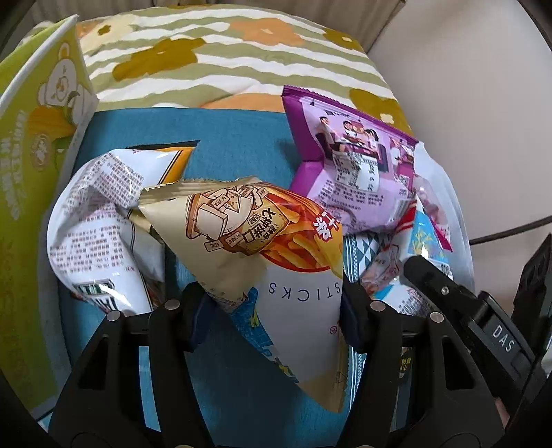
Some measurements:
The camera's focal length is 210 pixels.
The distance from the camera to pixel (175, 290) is 13.0cm.
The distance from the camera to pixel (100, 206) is 8.3cm.
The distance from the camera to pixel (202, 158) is 17.1cm.
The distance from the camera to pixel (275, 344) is 8.1cm.
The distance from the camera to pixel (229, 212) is 7.9cm.
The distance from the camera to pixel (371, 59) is 92.9cm.
